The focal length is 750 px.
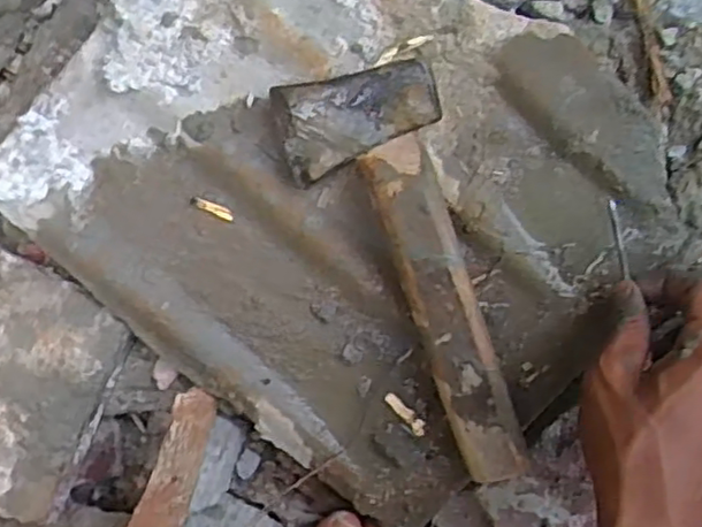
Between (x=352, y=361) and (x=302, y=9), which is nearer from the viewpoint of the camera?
(x=302, y=9)

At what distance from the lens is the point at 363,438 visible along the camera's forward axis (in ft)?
1.53

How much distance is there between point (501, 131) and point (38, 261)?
29.6cm

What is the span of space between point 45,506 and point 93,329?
0.12 m

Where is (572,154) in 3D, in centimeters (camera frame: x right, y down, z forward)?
(12.9, -6.3, 43.7)

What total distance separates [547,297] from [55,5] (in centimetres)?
33.3

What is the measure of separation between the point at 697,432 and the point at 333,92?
24.5cm

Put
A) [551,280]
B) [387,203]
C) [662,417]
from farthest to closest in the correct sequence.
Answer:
[551,280], [387,203], [662,417]

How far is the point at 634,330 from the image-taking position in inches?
15.77

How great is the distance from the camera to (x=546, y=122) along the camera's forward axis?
1.425 ft

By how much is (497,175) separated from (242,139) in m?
0.15

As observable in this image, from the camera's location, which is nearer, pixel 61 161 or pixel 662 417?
pixel 662 417

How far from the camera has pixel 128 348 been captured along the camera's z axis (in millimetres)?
474

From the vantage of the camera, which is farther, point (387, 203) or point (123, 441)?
point (123, 441)

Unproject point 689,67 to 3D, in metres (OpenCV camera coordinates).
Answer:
(0.212, -0.123, 0.471)

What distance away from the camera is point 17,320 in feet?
1.53

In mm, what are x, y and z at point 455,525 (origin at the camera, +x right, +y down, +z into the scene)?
(68, 170, 488)

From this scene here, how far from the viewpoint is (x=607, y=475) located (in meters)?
0.36

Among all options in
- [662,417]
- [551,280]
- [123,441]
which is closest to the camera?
[662,417]

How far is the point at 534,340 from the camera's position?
0.46 m

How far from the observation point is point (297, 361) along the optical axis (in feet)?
1.50

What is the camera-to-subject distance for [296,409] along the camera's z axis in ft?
1.51

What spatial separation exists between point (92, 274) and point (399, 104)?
7.85 inches
